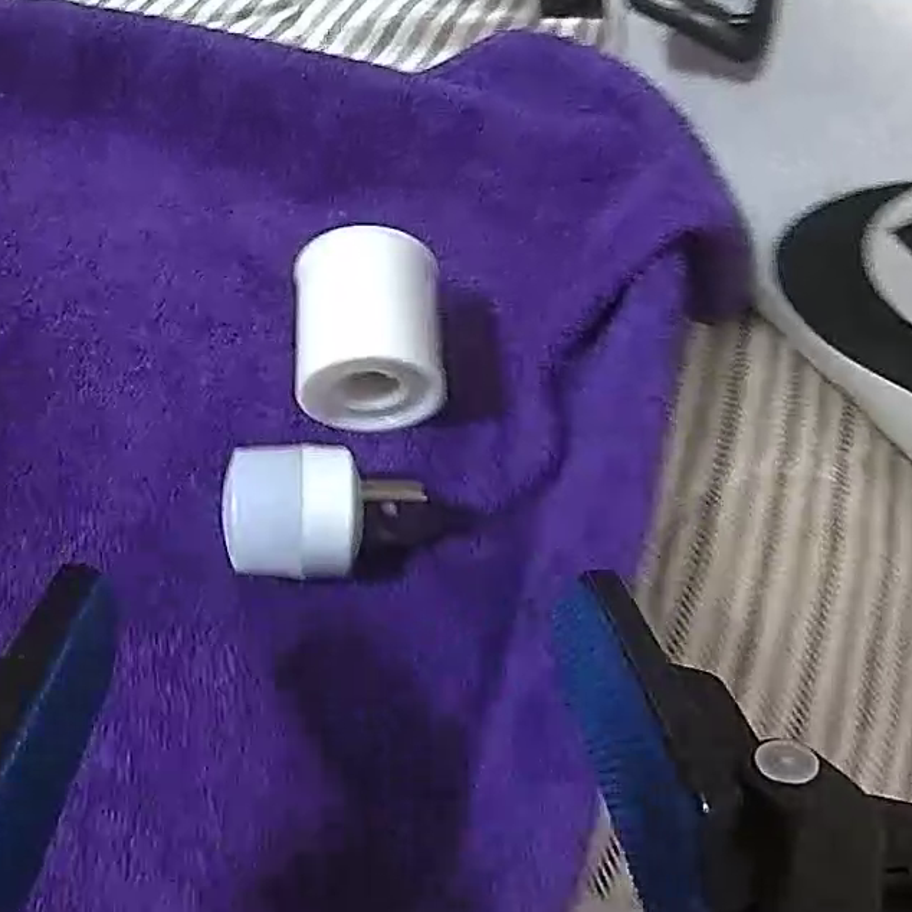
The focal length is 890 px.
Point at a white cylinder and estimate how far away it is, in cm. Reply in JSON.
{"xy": [364, 284], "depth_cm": 17.0}
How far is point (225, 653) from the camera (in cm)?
15.4
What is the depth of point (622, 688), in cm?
9.3
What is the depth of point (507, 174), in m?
0.195
